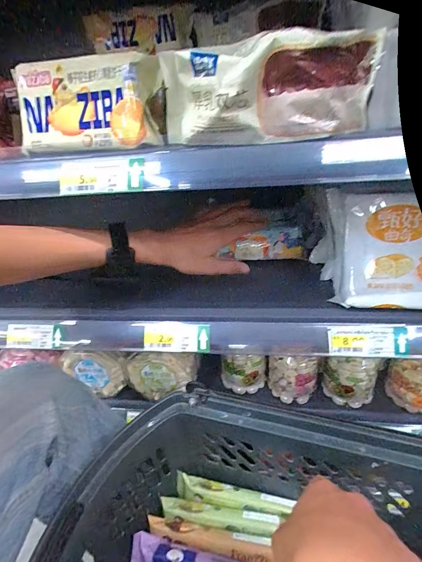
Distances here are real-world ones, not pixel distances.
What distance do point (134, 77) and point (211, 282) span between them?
318 mm

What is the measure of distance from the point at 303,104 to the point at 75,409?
17.32 inches

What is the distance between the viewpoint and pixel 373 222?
0.41 meters

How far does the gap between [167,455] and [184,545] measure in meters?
0.12

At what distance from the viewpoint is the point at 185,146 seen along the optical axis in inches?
13.27

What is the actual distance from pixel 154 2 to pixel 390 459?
0.71m

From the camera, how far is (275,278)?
56.9 centimetres

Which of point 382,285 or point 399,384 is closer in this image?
point 382,285

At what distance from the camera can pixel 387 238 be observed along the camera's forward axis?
406 mm

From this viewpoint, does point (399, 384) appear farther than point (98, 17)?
Yes

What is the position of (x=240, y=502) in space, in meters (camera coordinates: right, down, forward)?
(0.044, 0.332, 0.473)

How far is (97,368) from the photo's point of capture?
21.82 inches

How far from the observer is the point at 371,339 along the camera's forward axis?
1.334ft

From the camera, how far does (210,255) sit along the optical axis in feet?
1.47

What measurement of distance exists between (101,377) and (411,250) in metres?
0.52

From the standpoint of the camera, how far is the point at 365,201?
413 millimetres

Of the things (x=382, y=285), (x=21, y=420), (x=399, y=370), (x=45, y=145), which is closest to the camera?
(x=21, y=420)

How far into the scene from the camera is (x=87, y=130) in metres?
0.35

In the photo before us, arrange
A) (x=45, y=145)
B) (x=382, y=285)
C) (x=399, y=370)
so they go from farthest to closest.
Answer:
(x=399, y=370) → (x=382, y=285) → (x=45, y=145)

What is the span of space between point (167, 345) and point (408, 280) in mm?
330

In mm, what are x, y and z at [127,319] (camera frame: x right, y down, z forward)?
(-123, 57, 464)

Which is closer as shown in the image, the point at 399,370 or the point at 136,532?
the point at 136,532

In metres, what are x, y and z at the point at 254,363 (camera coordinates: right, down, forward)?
(0.075, 0.141, 0.538)
